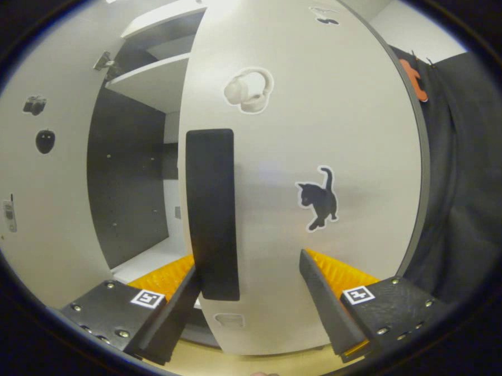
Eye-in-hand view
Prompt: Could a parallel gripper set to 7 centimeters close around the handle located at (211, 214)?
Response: yes

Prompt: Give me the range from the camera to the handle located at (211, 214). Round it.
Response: 11 centimeters

